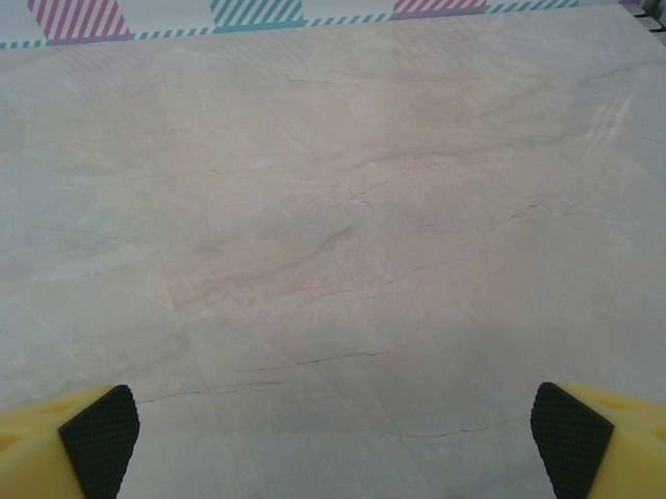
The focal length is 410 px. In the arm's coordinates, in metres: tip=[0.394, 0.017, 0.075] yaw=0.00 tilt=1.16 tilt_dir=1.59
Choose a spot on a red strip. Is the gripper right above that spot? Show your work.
Red strip: at (107, 25)
Where the gripper would land: (346, 471)
Offset right in the picture ≈ -0.213 m
Offset up in the picture ≈ 0.380 m
Picture right, in the arm's axes = (cos(yaw), sin(yaw)) = (cos(0.00), sin(0.00)) = (1.000, 0.000)
Picture up, in the arm's axes = (-sin(yaw), cos(yaw)) = (0.000, 1.000)
Move = offset right × picture right + offset up × picture up = -0.213 × (1.000, 0.000) + 0.380 × (0.000, 1.000) = (-0.213, 0.380) m
Goal = tip + move = (0.394, 0.017) + (-0.213, 0.380) = (0.181, 0.397) m
Length of the move = √((-0.213)² + 0.380²) = 0.436 m
Lined up (within 0.02 m)? 0.436 ≥ 0.02, so no
